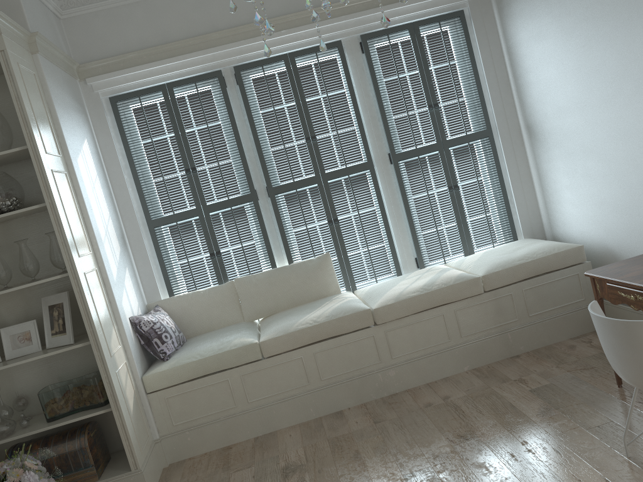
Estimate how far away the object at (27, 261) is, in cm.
327.3
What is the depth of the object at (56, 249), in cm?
329.0
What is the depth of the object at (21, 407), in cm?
342.8
